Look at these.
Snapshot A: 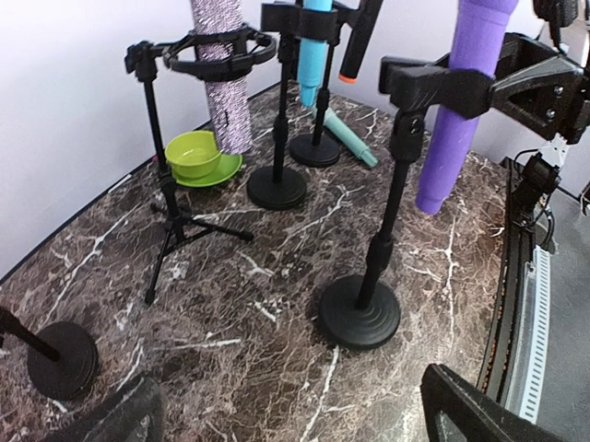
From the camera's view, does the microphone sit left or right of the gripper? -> right
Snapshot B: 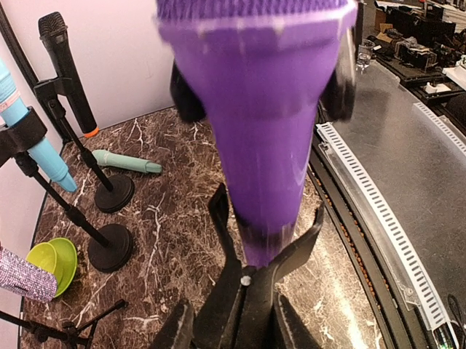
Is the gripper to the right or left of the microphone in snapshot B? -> right
